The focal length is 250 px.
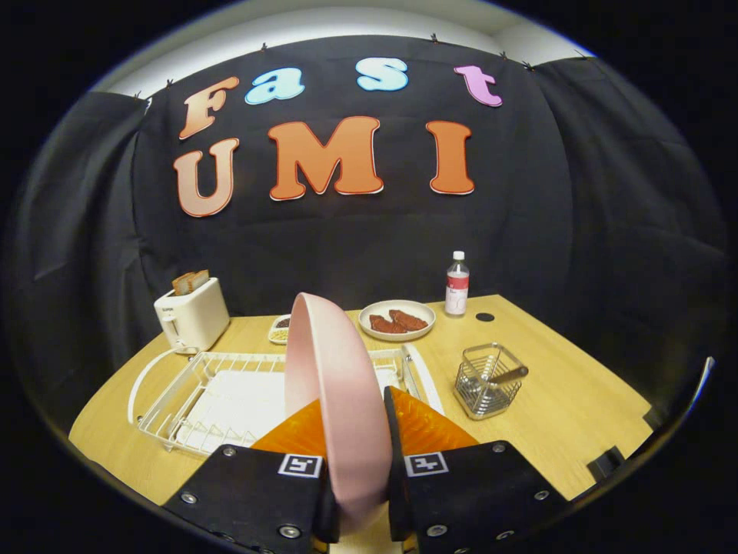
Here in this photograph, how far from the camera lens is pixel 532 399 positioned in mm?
291

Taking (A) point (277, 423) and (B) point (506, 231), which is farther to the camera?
(B) point (506, 231)

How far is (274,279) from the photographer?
77.9cm

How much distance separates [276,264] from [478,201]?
0.699 meters

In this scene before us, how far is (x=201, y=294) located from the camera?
50.9 centimetres

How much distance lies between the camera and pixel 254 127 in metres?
0.637

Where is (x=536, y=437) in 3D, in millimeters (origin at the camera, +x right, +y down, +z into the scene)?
(229, 241, 210)

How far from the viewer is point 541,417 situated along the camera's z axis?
0.245 metres

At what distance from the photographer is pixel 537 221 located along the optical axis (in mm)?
739

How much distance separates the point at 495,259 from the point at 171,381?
1018 mm

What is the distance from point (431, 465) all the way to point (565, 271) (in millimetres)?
1005

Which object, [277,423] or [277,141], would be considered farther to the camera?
[277,141]

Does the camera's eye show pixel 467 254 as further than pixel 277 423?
Yes

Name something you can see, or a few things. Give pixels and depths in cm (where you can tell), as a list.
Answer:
- spoon (505,375)
- bottle (456,285): 62.8 cm
- pink plate (336,400)
- dish rack (201,400): 32.0 cm

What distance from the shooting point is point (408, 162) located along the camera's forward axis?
27.70 inches

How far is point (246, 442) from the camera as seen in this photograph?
0.783 feet

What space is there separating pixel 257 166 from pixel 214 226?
27.0cm

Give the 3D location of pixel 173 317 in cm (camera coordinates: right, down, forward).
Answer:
(-44.2, 10.0, 43.8)
